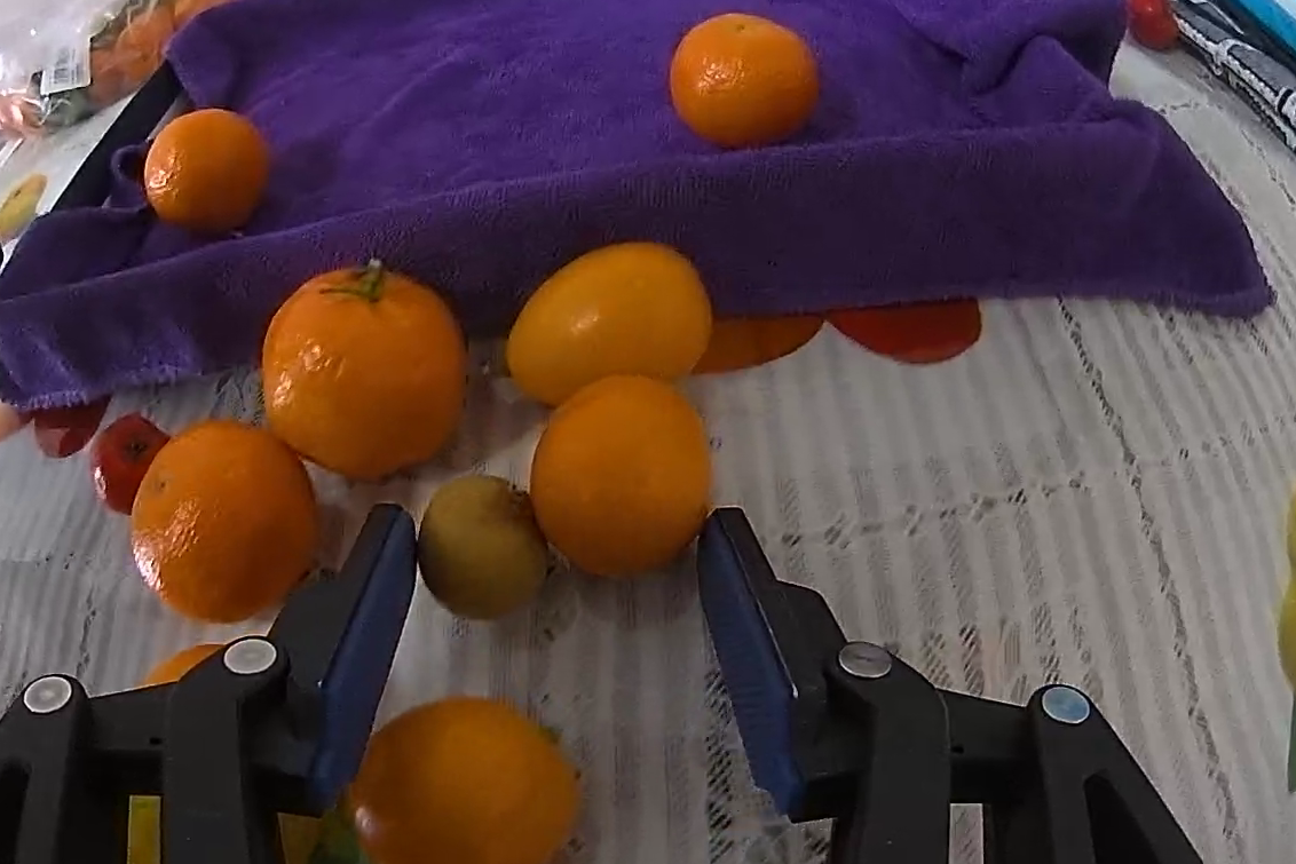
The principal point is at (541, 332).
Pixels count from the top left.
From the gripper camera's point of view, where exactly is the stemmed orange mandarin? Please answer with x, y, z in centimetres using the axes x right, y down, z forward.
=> -3.6, 0.6, 12.7
